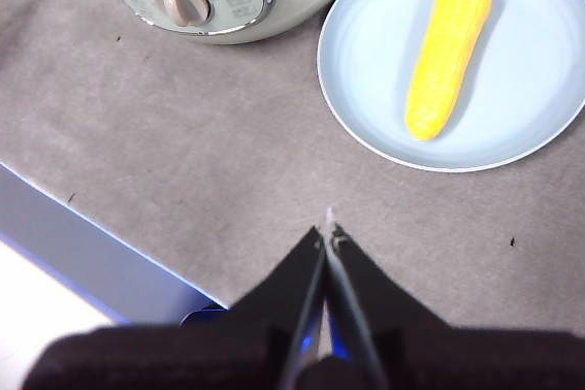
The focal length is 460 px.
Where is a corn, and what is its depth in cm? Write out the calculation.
Pixel: (448, 54)
Opposite edges: (420, 48), (468, 64)
Apparent size = √((468 − 420)² + (64 − 48)²) = 51 px
Real size ≈ 3.6 cm
Depth = focal length × real size / apparent size = 460 × 3.6 / 51 = 32.5 cm
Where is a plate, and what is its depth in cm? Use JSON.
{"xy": [547, 75], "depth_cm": 34.4}
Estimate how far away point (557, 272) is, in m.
0.298
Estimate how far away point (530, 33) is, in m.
0.360
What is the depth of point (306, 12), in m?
0.381
